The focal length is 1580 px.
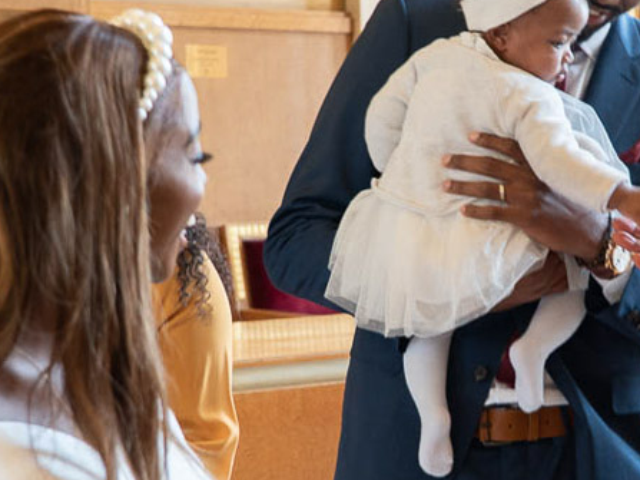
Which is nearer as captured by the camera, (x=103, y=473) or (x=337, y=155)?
(x=103, y=473)

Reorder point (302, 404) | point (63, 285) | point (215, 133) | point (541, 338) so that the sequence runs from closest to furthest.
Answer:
point (63, 285) < point (541, 338) < point (302, 404) < point (215, 133)

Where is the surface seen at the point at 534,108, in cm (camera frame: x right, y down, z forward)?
(29, -18, 215)

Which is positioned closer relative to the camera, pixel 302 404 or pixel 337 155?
pixel 337 155

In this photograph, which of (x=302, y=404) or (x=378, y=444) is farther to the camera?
(x=302, y=404)

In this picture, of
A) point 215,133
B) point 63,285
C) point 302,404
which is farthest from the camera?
point 215,133

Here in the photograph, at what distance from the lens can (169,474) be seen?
1562mm

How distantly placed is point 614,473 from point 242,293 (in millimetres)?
4166

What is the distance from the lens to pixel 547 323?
84.2 inches

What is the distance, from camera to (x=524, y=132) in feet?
7.04

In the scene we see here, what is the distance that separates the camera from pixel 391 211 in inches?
87.2

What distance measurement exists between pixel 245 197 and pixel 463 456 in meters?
4.52

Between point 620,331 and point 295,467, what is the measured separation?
92 cm

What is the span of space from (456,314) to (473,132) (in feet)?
0.86

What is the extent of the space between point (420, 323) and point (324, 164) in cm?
35

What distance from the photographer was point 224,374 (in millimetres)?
2304

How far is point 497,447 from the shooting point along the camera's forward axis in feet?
7.04

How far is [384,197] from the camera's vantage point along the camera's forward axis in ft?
7.36

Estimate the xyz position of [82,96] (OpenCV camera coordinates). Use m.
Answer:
(-0.21, -0.13, 1.42)

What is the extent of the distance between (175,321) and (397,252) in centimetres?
33

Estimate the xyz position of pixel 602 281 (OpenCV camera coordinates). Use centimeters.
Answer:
(39, 6, 216)

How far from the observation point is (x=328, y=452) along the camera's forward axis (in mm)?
2980

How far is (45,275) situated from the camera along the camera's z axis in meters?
1.38
